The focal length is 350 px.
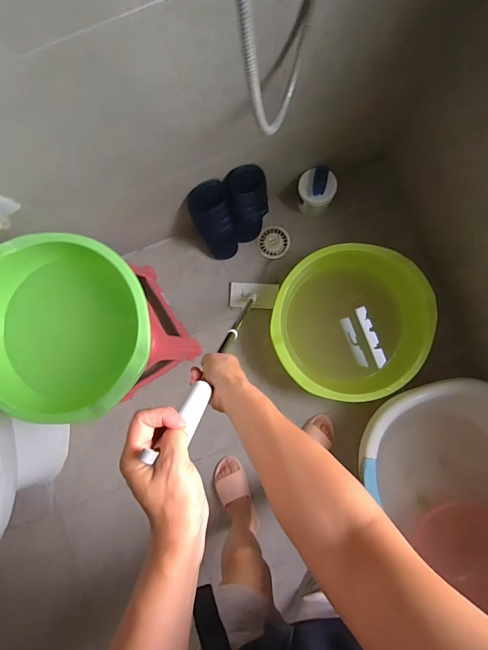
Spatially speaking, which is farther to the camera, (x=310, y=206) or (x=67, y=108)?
(x=310, y=206)

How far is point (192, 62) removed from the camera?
57.1 centimetres

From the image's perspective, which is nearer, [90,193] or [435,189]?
[90,193]

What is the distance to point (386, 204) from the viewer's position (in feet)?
4.222

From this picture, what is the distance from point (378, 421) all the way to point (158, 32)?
956 mm

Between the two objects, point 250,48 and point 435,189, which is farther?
point 435,189

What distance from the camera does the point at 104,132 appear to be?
68.2 cm

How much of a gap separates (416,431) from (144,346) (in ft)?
2.968

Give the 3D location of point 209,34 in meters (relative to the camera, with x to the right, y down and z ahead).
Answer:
(-0.052, -0.435, 0.528)

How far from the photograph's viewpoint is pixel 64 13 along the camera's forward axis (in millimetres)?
441

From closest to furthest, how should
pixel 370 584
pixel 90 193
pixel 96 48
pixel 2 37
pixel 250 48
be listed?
pixel 370 584 → pixel 250 48 → pixel 2 37 → pixel 96 48 → pixel 90 193

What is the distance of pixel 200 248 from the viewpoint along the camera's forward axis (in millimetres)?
1228

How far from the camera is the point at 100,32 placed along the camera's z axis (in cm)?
47.4

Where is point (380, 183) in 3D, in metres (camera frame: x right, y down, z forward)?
(0.491, -0.507, 1.266)

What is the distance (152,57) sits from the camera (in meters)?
0.535

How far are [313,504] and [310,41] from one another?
0.681 meters

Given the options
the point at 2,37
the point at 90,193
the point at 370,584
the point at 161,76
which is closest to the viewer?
the point at 370,584

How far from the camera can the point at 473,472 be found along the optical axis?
108.3 cm

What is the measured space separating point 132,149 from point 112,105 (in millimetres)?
139

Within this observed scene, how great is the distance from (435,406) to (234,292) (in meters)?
0.721

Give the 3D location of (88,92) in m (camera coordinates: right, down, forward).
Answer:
(-0.252, -0.376, 0.571)

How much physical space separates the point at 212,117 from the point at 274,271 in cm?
59.1

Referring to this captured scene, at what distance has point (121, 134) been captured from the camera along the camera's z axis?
70.0 cm
